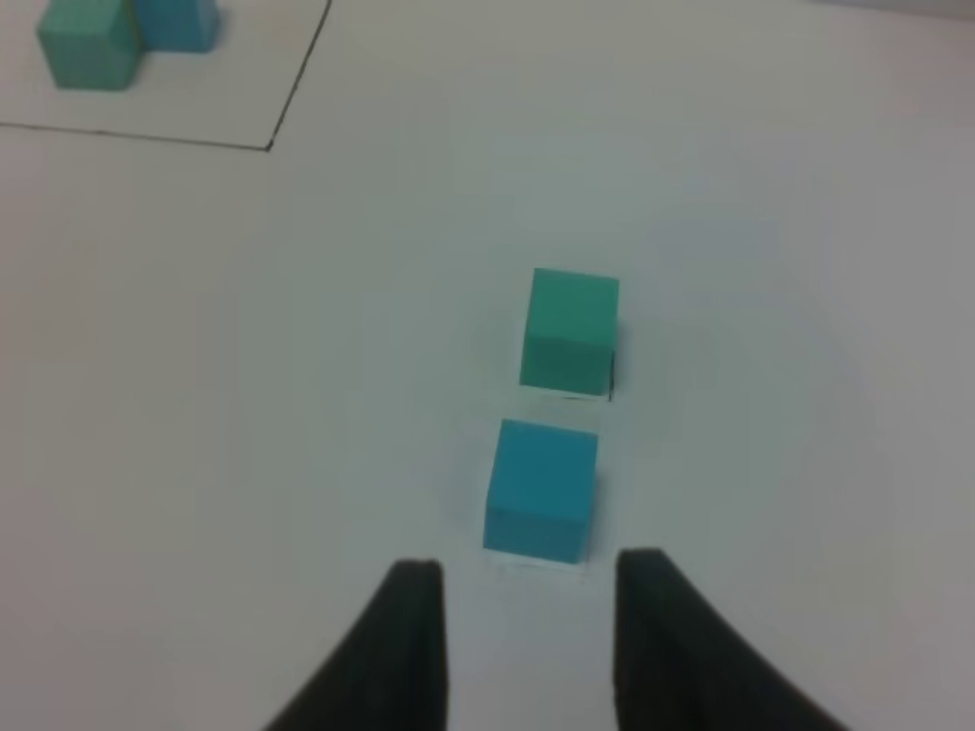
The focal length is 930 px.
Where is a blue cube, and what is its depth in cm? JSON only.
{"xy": [543, 489], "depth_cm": 36.4}
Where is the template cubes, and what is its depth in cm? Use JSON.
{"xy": [96, 43], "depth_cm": 55.0}
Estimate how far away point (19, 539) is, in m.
0.38
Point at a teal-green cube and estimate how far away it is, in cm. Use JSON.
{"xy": [572, 328], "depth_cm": 41.4}
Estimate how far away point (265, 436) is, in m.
0.42
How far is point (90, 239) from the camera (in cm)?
49.1
